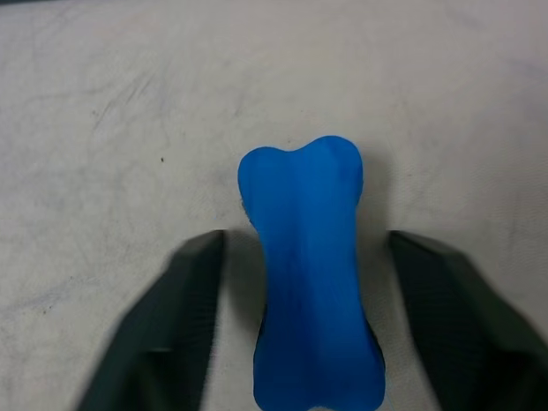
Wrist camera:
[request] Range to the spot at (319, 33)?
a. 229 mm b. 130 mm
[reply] b
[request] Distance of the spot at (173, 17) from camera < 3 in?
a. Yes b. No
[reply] b
